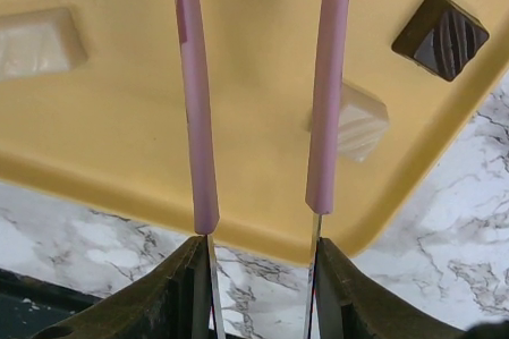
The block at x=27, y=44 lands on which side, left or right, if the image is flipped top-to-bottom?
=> Left.
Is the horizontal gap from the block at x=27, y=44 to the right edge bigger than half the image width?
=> Yes.
